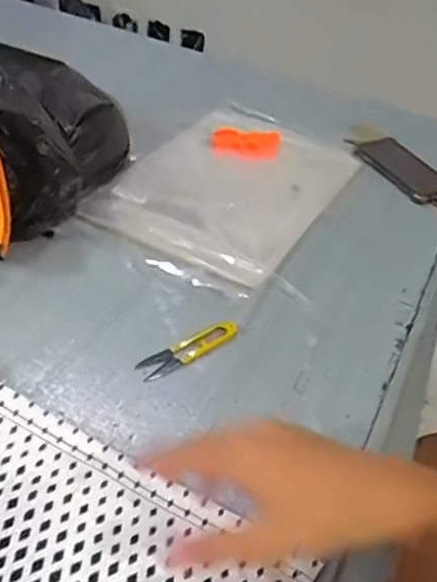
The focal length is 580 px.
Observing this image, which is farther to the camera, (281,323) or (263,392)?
(281,323)

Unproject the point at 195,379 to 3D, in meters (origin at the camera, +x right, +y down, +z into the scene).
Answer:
(-0.021, 0.084, 0.541)

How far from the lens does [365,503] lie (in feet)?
1.046

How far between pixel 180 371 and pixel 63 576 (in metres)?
0.205

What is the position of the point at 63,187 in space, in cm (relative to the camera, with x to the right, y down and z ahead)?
(-18.0, -12.0, 67.5)

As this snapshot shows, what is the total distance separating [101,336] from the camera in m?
0.561

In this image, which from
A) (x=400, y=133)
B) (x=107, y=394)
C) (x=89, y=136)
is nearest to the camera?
(x=107, y=394)

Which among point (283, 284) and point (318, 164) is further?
point (318, 164)

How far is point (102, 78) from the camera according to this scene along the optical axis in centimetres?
157.7

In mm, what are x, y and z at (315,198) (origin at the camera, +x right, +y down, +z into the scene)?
(150, -142, 887)

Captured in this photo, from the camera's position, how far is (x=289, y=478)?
330 millimetres

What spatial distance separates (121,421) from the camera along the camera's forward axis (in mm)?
498

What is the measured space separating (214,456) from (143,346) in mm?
238

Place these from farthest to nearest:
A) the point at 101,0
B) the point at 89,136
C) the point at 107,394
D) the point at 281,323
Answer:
the point at 101,0 > the point at 89,136 > the point at 281,323 > the point at 107,394

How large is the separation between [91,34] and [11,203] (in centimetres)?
107.7

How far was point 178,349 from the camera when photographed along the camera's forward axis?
56.8 cm

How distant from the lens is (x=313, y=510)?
0.323m

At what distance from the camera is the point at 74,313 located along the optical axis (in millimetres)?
571

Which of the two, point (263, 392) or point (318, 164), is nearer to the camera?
point (263, 392)

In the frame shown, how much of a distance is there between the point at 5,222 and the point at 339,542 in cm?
47.3

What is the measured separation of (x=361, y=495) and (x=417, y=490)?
33 mm

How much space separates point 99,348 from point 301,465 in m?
0.276

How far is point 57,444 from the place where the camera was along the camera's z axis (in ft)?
1.542
